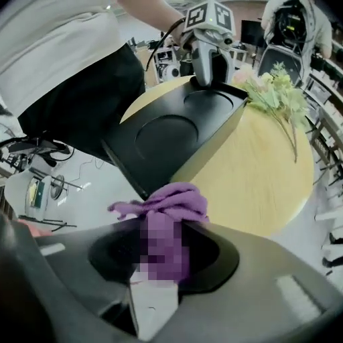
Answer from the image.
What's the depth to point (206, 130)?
The depth is 12.1 cm.
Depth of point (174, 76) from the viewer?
Point (174, 76) sits about 156.4 cm away.
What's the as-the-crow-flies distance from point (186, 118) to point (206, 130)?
3.0 cm
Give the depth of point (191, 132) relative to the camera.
I'd estimate 11.9 cm.
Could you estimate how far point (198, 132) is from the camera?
That's 12.0 cm.
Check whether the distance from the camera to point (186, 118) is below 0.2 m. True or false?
true
